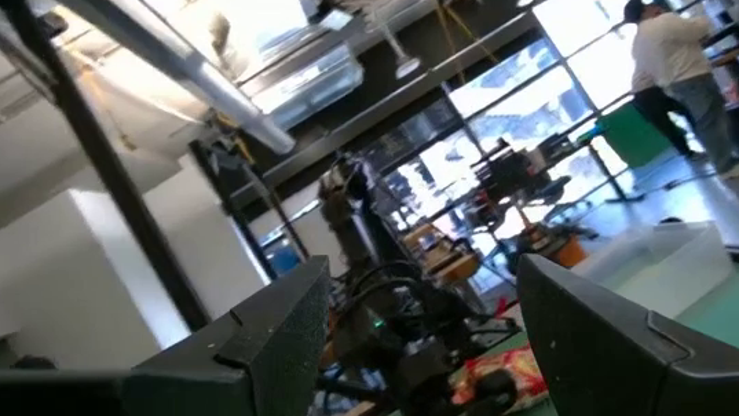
The camera is separated from the point at (445, 411) by 1.5 feet.
Between the point at (25, 309) and the point at (47, 127), the distance is 3.5 feet.
In camera coordinates, the point at (25, 309) has a depth of 8.4 feet.
The picture puts the point at (21, 272) at a depth of 8.5 feet.
Along the camera's viewing axis, the point at (47, 127) is 9.1 feet out.
